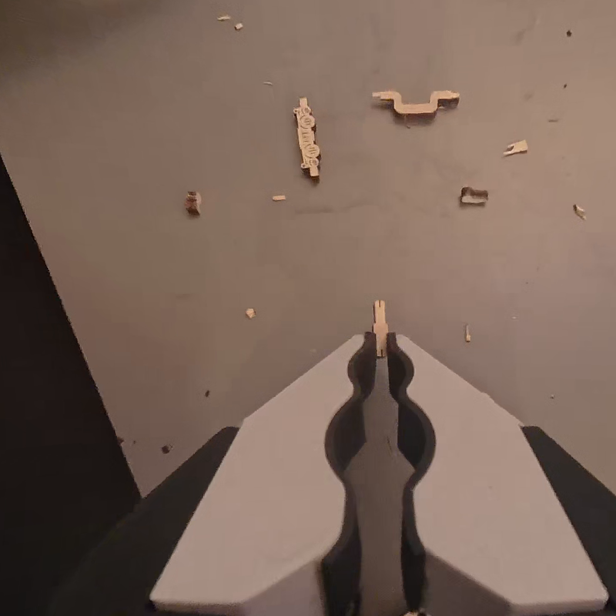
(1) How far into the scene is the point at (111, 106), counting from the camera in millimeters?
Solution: 215 millimetres
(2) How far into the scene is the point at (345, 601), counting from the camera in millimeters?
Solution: 69 millimetres
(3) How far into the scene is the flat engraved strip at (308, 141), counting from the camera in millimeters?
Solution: 191 millimetres
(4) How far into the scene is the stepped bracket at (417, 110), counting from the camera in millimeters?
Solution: 187 millimetres
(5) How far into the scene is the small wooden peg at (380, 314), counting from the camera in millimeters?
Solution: 165 millimetres
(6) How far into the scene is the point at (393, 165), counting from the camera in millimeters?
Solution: 187 millimetres
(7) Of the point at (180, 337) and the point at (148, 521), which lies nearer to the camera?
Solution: The point at (148, 521)
